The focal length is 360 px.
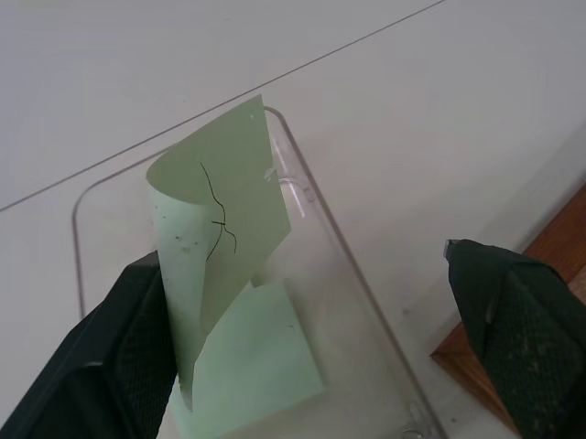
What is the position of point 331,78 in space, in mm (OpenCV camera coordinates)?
(26, -95, 239)

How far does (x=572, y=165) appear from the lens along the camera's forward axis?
0.176m

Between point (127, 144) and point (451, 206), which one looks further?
point (127, 144)

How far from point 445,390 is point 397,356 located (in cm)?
2.2

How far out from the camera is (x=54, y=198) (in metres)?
0.246

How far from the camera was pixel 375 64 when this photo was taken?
23.6cm

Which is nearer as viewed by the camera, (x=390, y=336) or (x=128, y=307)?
(x=128, y=307)

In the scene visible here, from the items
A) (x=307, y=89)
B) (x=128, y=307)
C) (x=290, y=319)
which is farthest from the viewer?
(x=307, y=89)

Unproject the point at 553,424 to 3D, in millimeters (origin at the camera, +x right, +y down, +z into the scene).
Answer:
(44, 35, 61)

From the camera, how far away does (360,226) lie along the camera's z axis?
7.43 inches

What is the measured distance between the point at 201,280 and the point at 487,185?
164 mm

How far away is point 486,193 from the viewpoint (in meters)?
0.180

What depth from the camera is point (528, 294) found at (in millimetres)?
66

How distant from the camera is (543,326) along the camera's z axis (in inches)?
2.44

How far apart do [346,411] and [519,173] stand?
0.466ft

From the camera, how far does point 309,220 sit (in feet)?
0.643

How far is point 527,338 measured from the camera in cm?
6.6

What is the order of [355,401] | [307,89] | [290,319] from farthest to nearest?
[307,89] > [290,319] > [355,401]

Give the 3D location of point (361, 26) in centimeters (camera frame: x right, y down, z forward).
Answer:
(4.9, -14.0, 25.5)

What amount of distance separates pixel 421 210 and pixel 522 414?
126 millimetres

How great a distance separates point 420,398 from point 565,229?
9.7 cm

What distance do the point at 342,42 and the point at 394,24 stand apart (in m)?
0.037

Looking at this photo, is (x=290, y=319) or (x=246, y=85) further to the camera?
(x=246, y=85)
